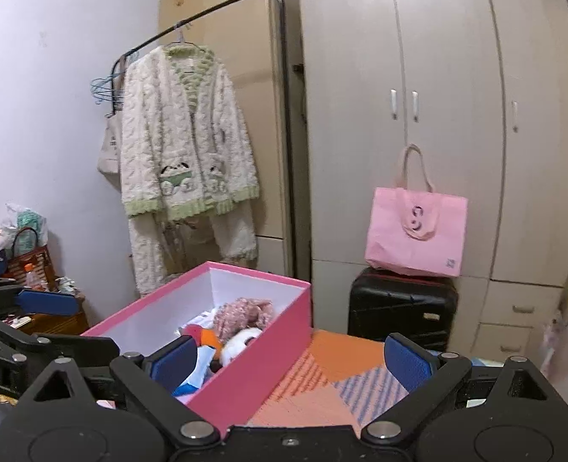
By my estimate, point x=228, y=339 is 0.42 m from the camera.
The camera sees point x=382, y=83 at a depth of 0.97 m.
Point x=404, y=258 sits 0.95 m from the camera.
The image puts point x=197, y=22 at a depth of 1.31 m.
Measured point to point, point x=382, y=83 and point x=44, y=222 are 1.44 m apart.
Of point x=44, y=222 and point x=197, y=31, nearest the camera position is point x=44, y=222.
The straight-line distance between point x=333, y=187 and point x=404, y=258 is 0.37 m.
